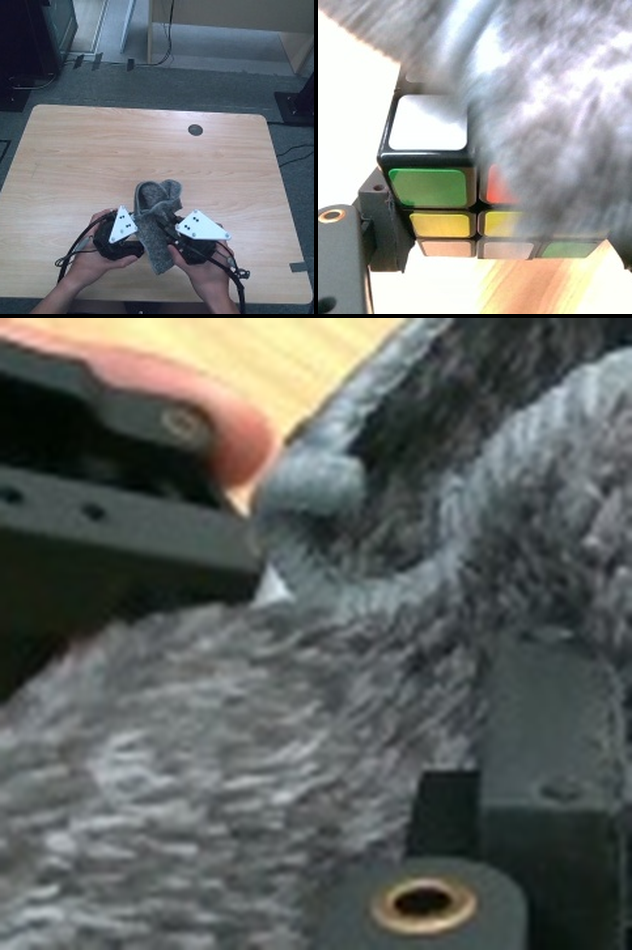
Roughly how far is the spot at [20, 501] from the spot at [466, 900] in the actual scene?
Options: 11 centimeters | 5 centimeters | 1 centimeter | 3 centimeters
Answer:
11 centimeters
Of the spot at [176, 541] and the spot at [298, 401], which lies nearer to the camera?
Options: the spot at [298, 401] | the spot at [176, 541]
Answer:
the spot at [176, 541]
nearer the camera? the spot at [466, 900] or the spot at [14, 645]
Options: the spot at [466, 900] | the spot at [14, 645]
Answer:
the spot at [466, 900]
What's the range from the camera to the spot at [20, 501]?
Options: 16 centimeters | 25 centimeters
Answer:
16 centimeters
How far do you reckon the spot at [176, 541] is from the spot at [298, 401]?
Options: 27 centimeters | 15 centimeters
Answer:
27 centimeters
